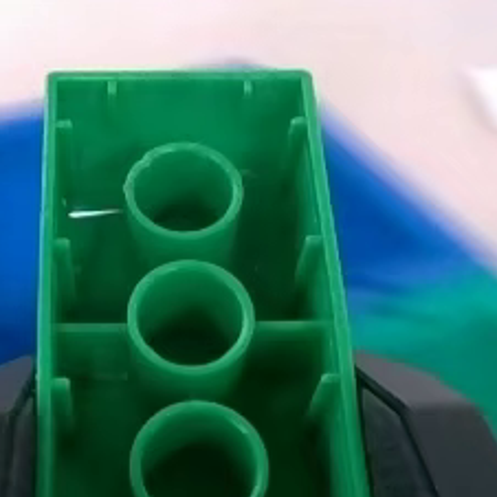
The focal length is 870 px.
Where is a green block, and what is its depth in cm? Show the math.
Position in the image: (137, 476)
Opposite edges: (38, 358), (350, 352)
Apparent size = sqrt((350 - 38)**2 + (358 - 352)**2) = 312 px
True size ~ 2.8 cm
Distance = focal length * true size / apparent size = 870 * 2.8 / 312 = 7.8 cm
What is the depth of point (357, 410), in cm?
7.8
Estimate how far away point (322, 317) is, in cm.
8.5
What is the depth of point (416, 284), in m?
0.211
